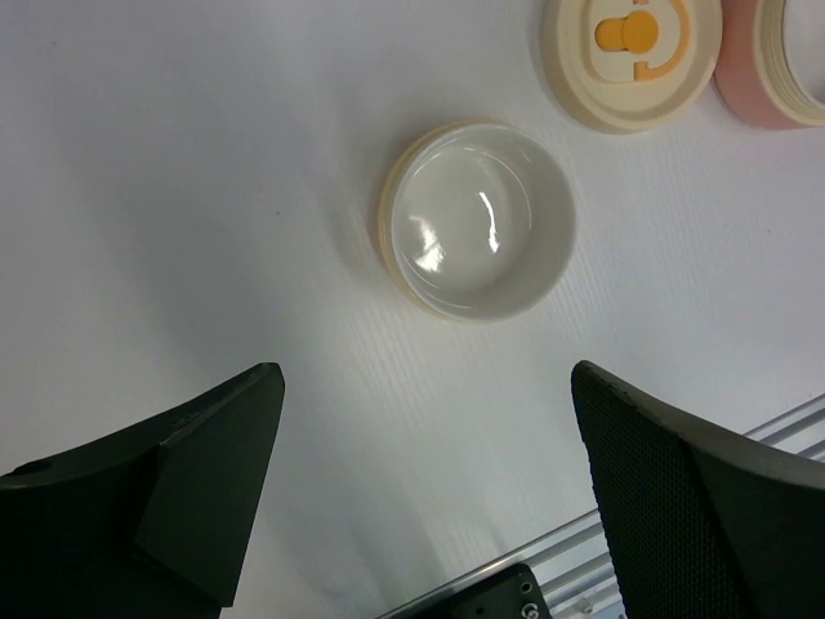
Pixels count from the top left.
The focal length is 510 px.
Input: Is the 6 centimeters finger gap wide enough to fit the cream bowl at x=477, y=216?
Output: No.
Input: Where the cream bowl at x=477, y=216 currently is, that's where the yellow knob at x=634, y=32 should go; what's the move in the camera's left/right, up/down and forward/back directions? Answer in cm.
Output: 9.7 to the left, then 11.2 down, then 1.0 forward
